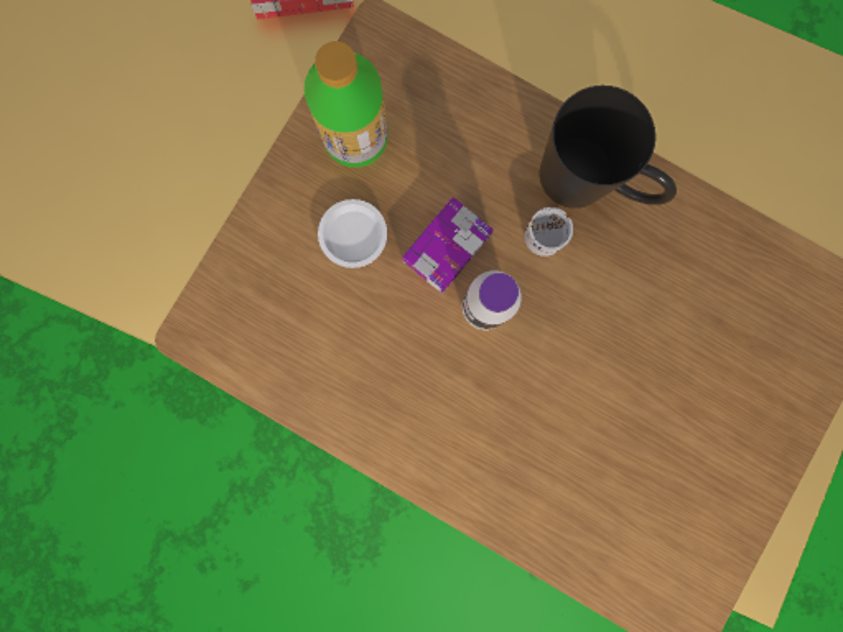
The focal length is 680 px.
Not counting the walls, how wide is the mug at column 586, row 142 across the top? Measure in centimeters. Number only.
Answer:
8
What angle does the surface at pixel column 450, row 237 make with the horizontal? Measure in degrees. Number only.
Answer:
0
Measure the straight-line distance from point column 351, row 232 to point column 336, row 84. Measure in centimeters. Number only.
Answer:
17
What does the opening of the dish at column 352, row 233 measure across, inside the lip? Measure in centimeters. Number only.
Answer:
6
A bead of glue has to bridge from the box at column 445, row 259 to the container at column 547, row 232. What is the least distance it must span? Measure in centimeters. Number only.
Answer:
3
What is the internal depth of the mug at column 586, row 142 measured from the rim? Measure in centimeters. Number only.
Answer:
10
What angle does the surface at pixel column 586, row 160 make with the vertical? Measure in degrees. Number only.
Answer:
90
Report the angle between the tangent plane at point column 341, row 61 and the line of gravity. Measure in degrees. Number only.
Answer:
90
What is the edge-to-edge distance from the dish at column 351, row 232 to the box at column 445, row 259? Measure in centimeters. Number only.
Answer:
2
